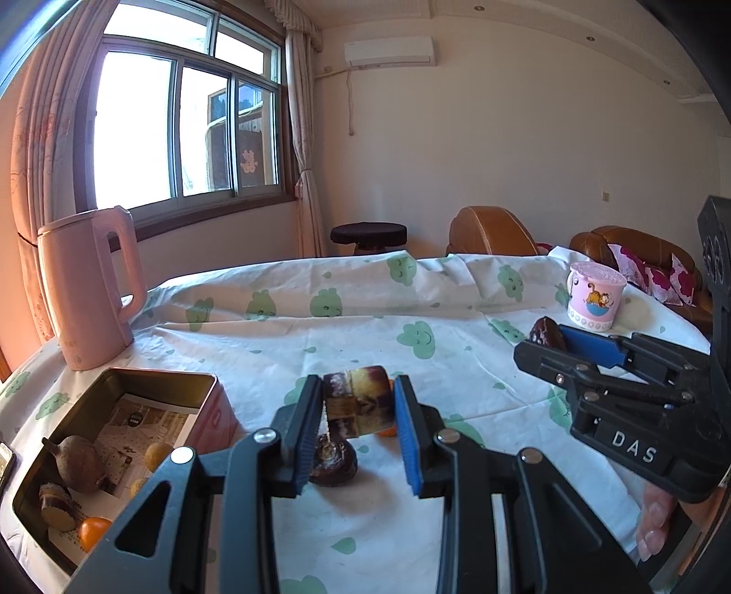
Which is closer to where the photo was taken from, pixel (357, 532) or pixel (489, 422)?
pixel (357, 532)
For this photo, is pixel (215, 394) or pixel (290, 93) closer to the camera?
pixel (215, 394)
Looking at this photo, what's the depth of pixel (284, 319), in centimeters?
35.5
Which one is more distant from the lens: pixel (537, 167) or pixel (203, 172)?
pixel (537, 167)
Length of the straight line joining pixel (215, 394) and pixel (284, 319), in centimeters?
18.1
